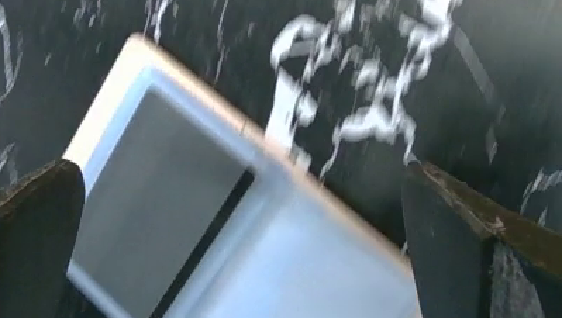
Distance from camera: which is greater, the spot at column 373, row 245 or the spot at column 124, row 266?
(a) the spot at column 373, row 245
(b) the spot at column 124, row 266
(b)
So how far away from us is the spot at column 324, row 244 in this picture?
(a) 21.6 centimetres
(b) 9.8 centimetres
(a)
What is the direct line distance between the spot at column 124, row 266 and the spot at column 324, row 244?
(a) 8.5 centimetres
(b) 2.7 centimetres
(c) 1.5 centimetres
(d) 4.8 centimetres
(a)
